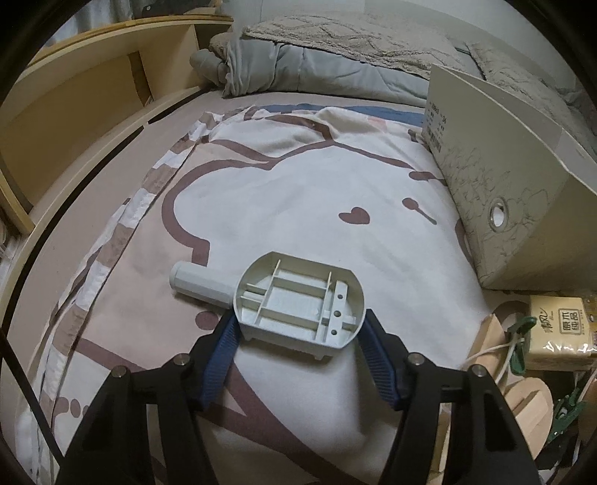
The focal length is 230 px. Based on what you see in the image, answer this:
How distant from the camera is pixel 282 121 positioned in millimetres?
246

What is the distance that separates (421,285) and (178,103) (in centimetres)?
71.5

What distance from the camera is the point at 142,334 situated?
0.106 meters

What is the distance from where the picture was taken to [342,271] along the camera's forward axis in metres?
0.119

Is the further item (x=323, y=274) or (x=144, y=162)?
(x=144, y=162)

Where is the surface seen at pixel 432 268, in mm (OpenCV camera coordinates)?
(98, 9, 144)

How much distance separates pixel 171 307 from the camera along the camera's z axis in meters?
0.120

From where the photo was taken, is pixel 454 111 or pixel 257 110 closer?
pixel 454 111

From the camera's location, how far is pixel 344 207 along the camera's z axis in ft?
0.601

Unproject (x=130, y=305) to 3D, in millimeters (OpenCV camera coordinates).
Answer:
(-106, 32, 115)

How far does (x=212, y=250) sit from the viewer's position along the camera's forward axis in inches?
5.86

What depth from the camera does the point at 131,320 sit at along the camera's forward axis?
0.110 m

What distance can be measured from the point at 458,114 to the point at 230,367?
0.282 metres

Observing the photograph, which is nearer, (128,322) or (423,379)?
(423,379)

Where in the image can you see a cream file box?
(496, 187)

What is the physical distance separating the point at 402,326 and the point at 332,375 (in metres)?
0.050

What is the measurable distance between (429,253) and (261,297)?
125 millimetres

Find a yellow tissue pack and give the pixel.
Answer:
(560,328)

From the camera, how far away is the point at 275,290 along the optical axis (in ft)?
0.406

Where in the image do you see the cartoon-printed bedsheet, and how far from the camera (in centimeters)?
(299,209), 17.8 centimeters
